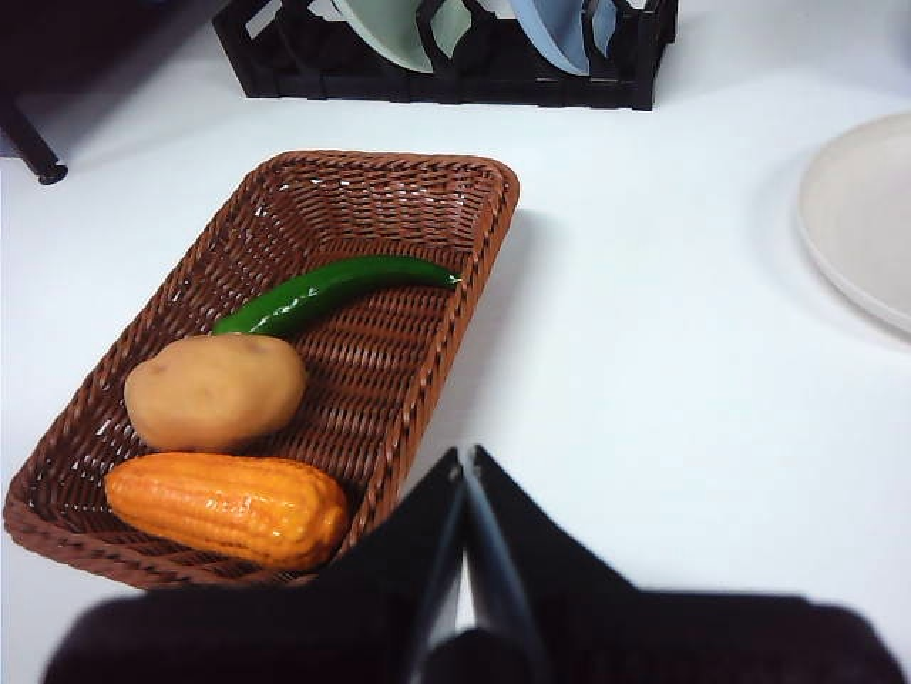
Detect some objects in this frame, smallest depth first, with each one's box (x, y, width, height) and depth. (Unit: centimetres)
orange corn cob: [105, 452, 244, 118]; 28.5 cm
brown potato: [124, 333, 183, 119]; 32.7 cm
green chili pepper: [212, 255, 248, 81]; 39.1 cm
brown wicker basket: [4, 151, 514, 436]; 39.2 cm
white plate: [799, 114, 112, 218]; 40.9 cm
black dish rack: [212, 0, 466, 110]; 63.4 cm

